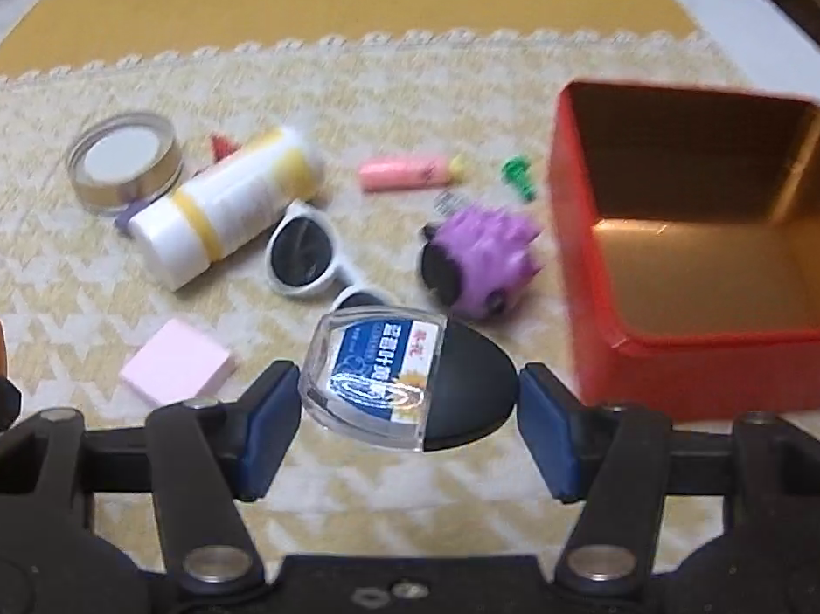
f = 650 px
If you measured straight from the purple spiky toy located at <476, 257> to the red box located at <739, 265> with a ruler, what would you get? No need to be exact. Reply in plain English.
Straight line: 169 millimeters.
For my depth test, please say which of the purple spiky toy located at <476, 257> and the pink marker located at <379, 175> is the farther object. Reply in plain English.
The pink marker lies farther out.
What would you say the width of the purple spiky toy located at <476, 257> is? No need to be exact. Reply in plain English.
I'd put it at 55 millimeters.
